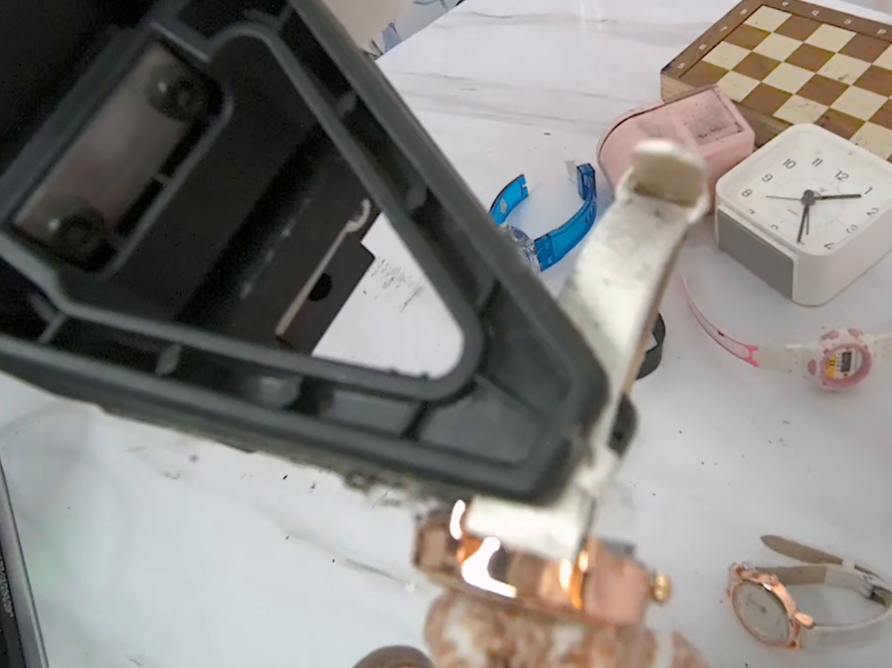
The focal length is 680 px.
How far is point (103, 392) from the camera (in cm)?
7.9
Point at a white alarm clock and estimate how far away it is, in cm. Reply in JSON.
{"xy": [810, 205], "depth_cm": 39.4}
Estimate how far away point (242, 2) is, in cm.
8.7
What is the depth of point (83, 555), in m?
0.403
